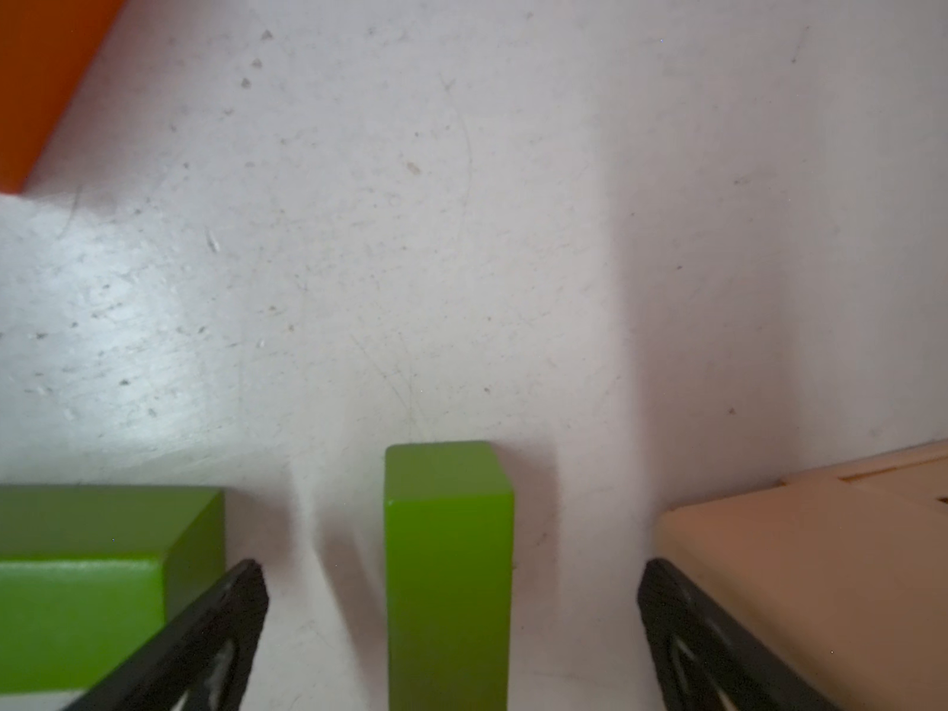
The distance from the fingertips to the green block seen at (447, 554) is 0.9 cm.
